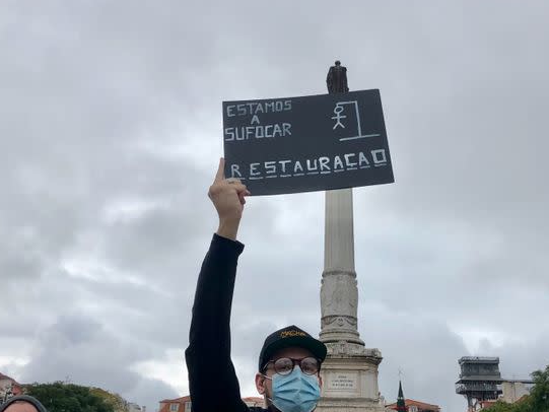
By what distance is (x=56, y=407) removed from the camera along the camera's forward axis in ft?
224

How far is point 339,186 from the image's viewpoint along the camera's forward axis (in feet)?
16.1

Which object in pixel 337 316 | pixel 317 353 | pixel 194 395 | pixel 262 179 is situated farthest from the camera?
pixel 337 316

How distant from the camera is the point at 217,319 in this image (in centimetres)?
254

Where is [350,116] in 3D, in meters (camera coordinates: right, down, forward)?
(0.59, -0.70, 4.94)

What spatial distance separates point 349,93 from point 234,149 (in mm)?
980

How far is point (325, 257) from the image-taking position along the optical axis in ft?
99.8

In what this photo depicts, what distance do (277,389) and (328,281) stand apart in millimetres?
26619

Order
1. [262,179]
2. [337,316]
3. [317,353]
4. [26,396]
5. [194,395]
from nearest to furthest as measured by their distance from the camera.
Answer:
[194,395] < [317,353] < [26,396] < [262,179] < [337,316]

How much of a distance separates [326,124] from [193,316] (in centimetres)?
275

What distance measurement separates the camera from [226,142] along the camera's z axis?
485cm

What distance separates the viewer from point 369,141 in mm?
4894

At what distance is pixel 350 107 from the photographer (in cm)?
497

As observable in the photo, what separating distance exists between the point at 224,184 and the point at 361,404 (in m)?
24.3

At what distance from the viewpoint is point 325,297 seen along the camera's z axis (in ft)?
94.8

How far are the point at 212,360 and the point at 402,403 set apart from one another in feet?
87.3

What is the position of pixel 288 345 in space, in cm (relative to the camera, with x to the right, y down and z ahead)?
(7, 66, 301)

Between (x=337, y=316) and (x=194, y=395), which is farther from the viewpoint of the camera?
(x=337, y=316)

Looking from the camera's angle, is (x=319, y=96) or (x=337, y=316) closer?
(x=319, y=96)

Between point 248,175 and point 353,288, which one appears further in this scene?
point 353,288

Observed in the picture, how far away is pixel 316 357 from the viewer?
3034mm

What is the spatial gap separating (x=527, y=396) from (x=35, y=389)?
50601 mm

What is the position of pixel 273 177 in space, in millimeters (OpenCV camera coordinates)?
(-4, -215, 4753)
